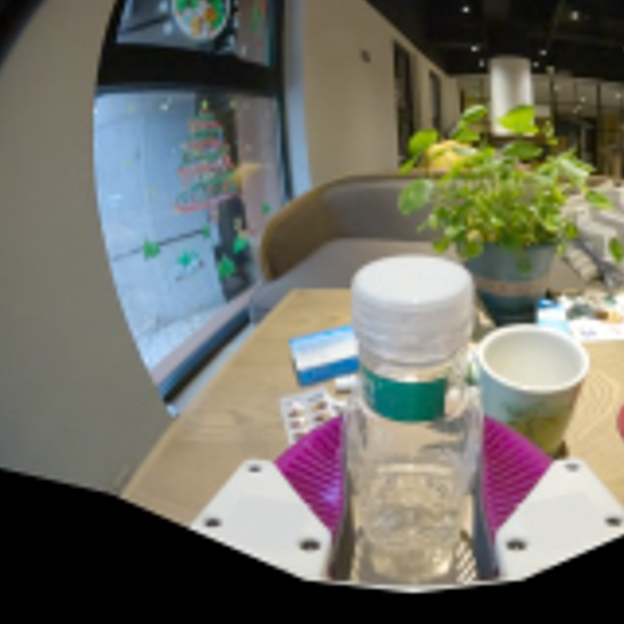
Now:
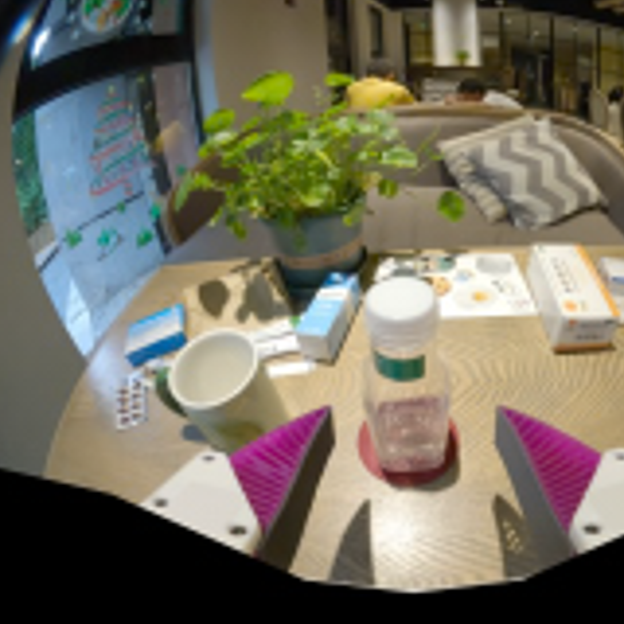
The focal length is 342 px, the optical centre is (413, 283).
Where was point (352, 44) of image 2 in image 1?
[415, 108]
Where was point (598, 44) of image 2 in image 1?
out of view
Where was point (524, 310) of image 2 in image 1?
out of view
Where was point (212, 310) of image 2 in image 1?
hidden
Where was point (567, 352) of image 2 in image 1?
out of view
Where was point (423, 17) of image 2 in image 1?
[477, 84]
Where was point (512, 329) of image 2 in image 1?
out of view
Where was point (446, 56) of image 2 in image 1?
[504, 125]
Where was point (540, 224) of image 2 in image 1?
out of view
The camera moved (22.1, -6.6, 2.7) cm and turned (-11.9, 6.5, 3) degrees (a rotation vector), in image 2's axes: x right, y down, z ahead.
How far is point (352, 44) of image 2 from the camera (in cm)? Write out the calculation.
In image 1: (415, 108)
Lens distortion: too large to triangulate
Depth ≈ 356.8 cm
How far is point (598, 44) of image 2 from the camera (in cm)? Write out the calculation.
In image 1: out of view, so can't triangulate
Depth ≈ 425.2 cm
